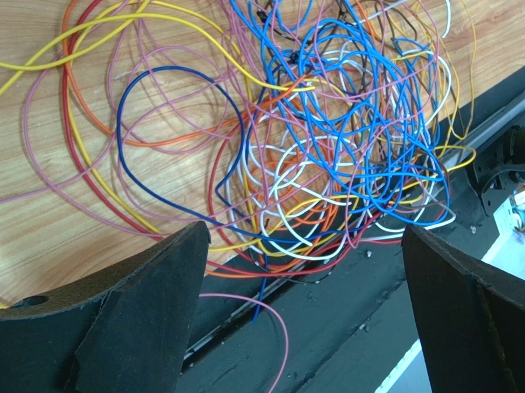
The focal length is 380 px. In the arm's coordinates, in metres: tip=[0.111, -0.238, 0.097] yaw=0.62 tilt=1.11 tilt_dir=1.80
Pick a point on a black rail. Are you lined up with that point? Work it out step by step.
Black rail: pixel (339, 323)
Going straight down, the gripper lands at: (222, 231)
Error right in the image ≈ 0.105 m
Error up in the image ≈ -0.068 m
Image right, in the arm's axes = (cos(yaw), sin(yaw)) = (cos(0.62), sin(0.62)) = (0.814, 0.581)
Image up, in the arm's axes = (-sin(yaw), cos(yaw)) = (-0.581, 0.814)
Move = error right × image right + error up × image up = 0.105 × (0.814, 0.581) + (-0.068) × (-0.581, 0.814) = (0.125, 0.006) m
Goal = tip + move = (0.111, -0.238) + (0.125, 0.006) = (0.236, -0.232) m
Length of the move = √(0.125² + 0.006²) = 0.125 m
Lined up (within 0.02 m)? 0.125 ≥ 0.02, so no
